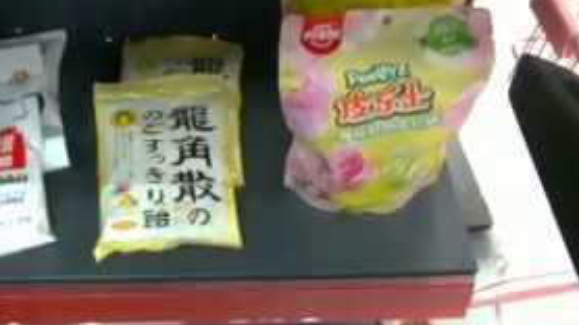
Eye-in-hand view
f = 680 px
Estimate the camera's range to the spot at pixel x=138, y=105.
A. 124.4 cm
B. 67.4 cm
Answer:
B
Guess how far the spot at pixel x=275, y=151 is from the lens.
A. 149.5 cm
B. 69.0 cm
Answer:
B
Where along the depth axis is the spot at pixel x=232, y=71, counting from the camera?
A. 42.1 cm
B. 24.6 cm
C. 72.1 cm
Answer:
C
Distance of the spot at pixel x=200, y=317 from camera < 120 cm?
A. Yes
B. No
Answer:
A
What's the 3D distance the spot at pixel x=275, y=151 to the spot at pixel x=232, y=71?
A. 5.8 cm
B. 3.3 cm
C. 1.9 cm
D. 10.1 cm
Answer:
D
